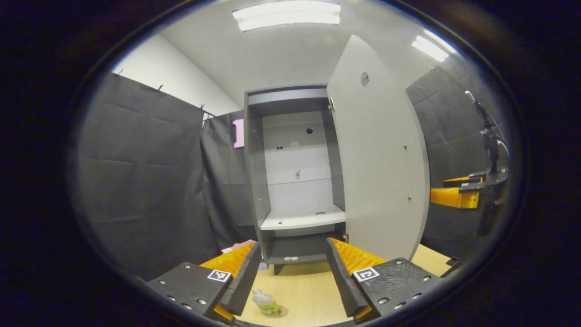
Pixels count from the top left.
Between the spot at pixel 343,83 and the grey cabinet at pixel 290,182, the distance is 64 centimeters.
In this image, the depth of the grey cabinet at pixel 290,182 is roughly 84 centimeters.
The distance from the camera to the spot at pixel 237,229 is 107 centimeters.
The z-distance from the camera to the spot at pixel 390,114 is 22 centimeters.
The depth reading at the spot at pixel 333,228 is 80 centimeters.
